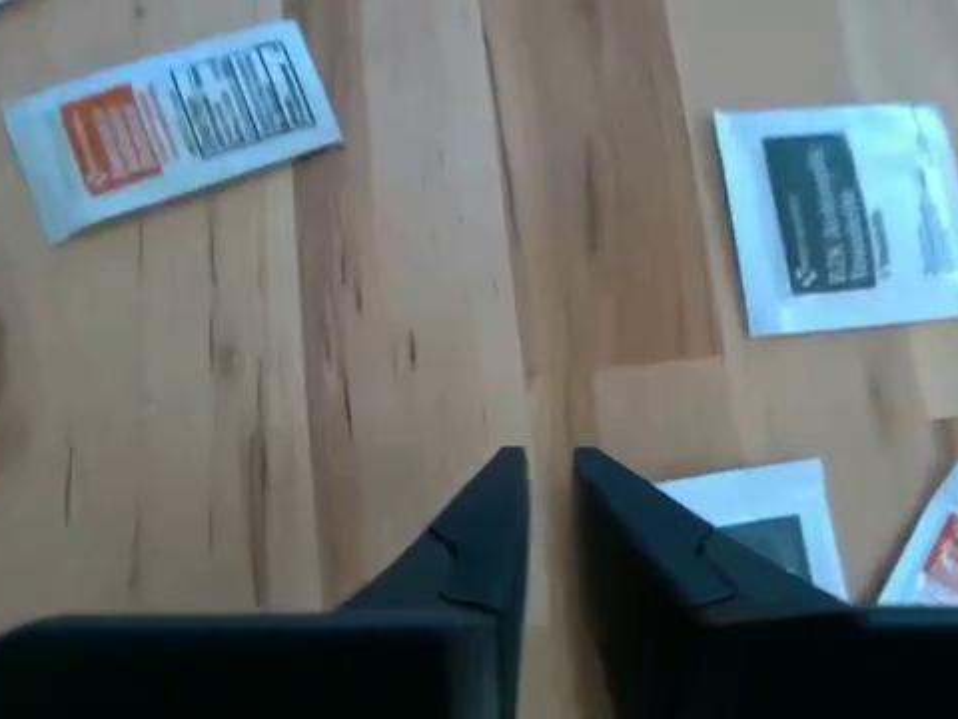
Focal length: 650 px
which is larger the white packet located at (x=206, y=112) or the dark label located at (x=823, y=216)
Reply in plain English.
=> Setting the white packet located at (x=206, y=112) against the dark label located at (x=823, y=216), the bigger one is the white packet.
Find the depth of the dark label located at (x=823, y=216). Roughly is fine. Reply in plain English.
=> The camera depth at the dark label located at (x=823, y=216) is 6 inches.
